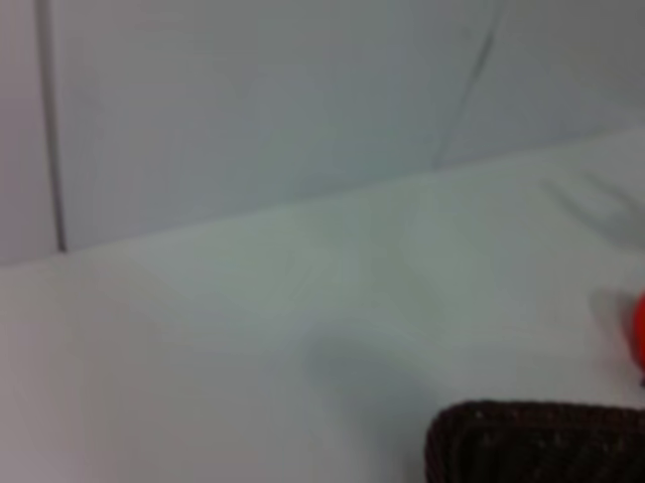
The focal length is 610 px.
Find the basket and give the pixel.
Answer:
(535, 444)

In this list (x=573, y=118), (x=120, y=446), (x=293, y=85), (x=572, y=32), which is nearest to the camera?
(x=120, y=446)

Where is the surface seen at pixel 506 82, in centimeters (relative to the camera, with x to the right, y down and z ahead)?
(18.2, -15.5, 58.9)

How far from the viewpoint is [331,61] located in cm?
47.4

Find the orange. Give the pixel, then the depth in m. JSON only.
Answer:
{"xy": [640, 337], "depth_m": 0.517}

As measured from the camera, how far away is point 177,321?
457mm

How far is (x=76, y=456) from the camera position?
369 millimetres

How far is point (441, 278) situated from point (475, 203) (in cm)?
13.2

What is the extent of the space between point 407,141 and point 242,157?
17.3cm

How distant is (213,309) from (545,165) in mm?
456

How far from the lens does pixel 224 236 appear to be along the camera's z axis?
0.534 metres

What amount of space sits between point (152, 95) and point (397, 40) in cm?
19.7

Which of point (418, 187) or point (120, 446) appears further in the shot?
point (418, 187)

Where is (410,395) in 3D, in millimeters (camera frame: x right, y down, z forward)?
(69, 110, 446)

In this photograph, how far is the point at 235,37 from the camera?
1.386ft

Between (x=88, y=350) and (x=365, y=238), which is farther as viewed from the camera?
(x=365, y=238)

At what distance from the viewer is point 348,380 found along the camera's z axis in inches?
17.53

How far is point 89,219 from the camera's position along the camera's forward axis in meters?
0.470

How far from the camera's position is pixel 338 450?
40.2cm
